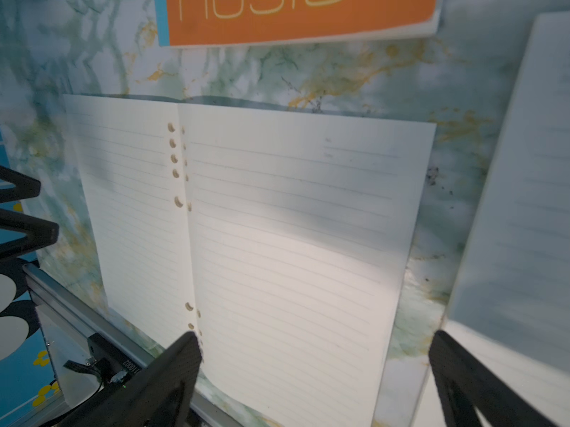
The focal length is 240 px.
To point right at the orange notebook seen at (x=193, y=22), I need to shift 6.2 centimeters to the left and 11.5 centimeters up.
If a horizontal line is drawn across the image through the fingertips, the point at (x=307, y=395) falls below it.
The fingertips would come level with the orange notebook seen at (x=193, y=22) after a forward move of 9.8 centimeters.
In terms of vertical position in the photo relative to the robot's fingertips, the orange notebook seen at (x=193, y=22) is further up.
